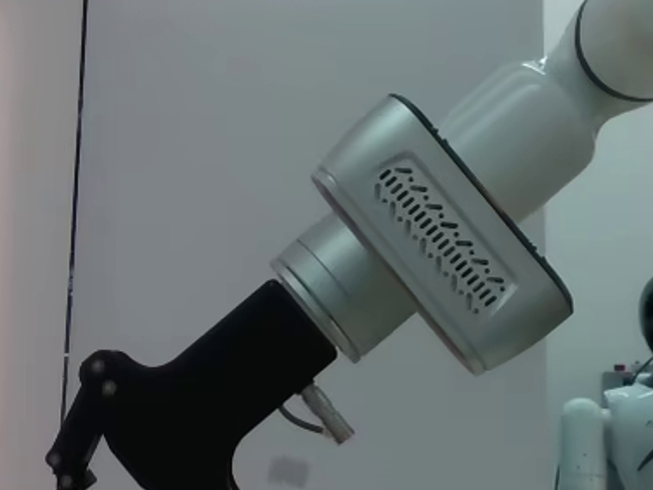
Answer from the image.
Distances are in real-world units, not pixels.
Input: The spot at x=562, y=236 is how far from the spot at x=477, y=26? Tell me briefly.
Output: Approximately 1858 millimetres.
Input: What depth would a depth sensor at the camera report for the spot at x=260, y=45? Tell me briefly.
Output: 890 millimetres or so.
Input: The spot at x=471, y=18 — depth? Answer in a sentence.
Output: It's about 855 millimetres away.
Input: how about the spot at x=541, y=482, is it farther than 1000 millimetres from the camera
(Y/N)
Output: N
